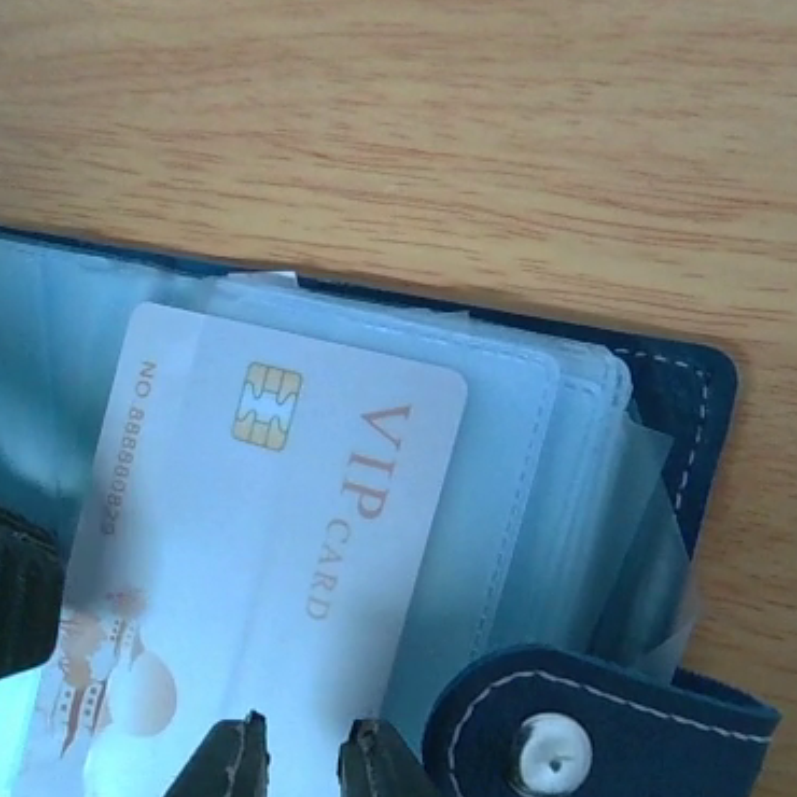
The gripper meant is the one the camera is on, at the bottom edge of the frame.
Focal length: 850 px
Current distance from fingertips to the card holder near (14, 444) in inches?

3.0

